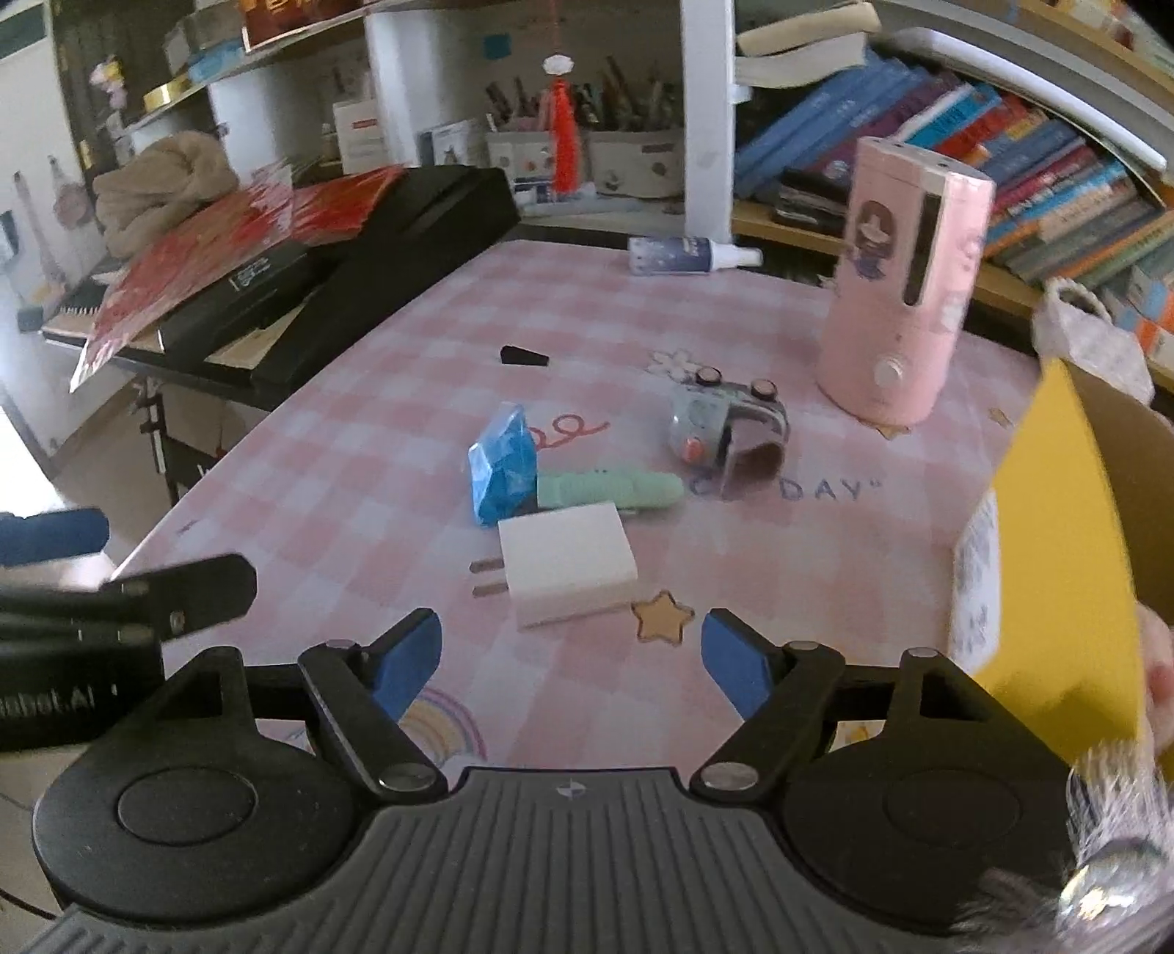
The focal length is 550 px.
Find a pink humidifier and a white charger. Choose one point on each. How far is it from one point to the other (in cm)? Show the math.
Pink humidifier: pixel (919, 210), depth ≈ 20.5 cm
White charger: pixel (569, 561), depth ≈ 21.7 cm
Gap across the image ≈ 24.1 cm
Depth gap = 21.7 - 20.5 = 1.2 cm
Distance = √(gap across the image² + depth gap²) = √(24.1² + 1.2²) = 24.1 cm
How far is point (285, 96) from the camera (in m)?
0.728
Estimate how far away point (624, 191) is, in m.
0.607
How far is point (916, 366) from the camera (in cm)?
26.5
